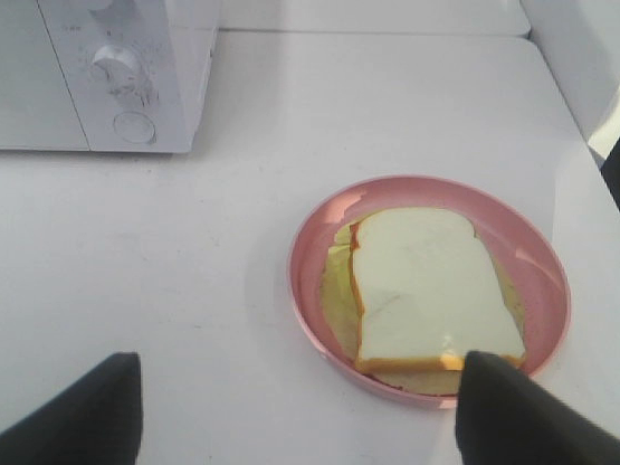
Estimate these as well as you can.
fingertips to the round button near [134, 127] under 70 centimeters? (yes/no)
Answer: yes
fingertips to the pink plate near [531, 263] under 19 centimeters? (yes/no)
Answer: no
